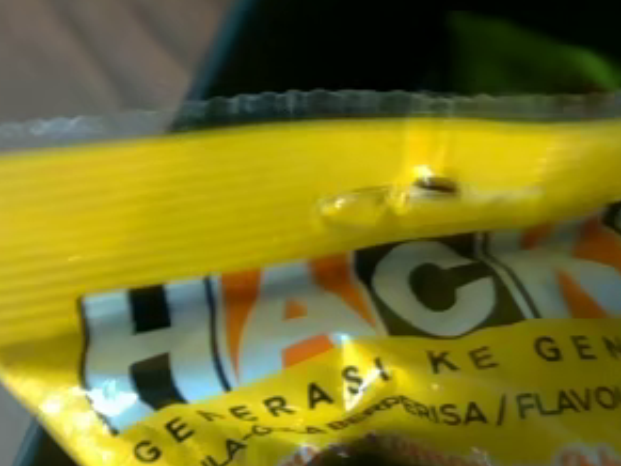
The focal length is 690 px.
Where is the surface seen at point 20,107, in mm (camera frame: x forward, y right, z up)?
(200, -82, 35)

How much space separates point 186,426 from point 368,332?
25 mm

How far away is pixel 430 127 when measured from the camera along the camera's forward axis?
0.079 metres

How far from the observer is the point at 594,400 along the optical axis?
0.268ft

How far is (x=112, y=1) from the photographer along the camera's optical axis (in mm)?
182

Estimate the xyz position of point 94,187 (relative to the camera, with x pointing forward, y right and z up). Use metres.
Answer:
(0.082, -0.025, 0.005)

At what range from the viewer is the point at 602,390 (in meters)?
0.082

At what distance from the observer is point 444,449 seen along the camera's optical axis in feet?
0.266

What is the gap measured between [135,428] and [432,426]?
0.036 m

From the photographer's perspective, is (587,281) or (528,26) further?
(528,26)

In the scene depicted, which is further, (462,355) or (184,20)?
(184,20)

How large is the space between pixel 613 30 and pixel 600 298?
0.232 feet

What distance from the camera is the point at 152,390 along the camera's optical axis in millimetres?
85

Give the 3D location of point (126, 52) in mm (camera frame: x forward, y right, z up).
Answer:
(182, -47, 47)

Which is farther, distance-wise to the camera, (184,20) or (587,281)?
(184,20)

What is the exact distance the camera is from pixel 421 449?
0.268 ft

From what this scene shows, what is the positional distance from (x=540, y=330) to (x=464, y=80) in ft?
0.248

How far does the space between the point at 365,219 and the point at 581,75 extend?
71mm

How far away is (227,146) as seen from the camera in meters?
0.080

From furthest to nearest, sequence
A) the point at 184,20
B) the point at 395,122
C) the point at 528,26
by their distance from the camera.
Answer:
the point at 184,20, the point at 528,26, the point at 395,122

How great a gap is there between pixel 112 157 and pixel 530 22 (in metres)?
0.096

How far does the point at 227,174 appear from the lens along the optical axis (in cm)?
8.3

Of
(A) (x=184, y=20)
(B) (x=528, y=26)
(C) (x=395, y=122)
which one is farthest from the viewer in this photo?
(A) (x=184, y=20)
